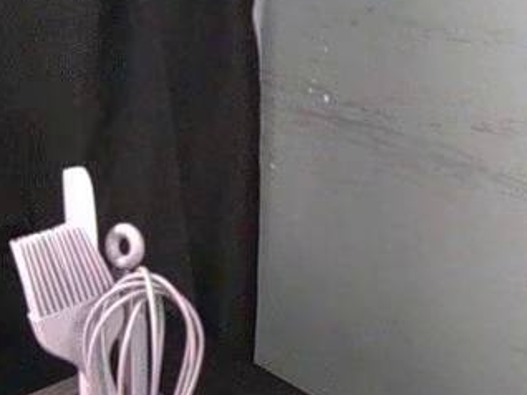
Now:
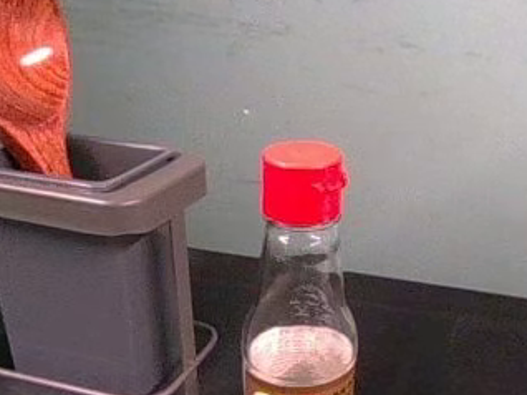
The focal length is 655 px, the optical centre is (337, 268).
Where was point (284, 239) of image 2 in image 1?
out of view
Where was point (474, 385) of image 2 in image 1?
out of view
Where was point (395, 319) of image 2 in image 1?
out of view
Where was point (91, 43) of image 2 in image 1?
[396, 178]
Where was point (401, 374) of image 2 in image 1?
out of view
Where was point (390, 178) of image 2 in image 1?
out of view
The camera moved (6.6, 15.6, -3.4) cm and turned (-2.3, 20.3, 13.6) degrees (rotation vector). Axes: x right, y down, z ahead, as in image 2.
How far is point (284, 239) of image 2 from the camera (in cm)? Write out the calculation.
Match in image 1: out of view, so can't triangulate
Depth by eye ~ 24.0 cm
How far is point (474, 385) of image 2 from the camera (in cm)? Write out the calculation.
Match in image 1: out of view, so can't triangulate
Depth by eye ~ 39.3 cm
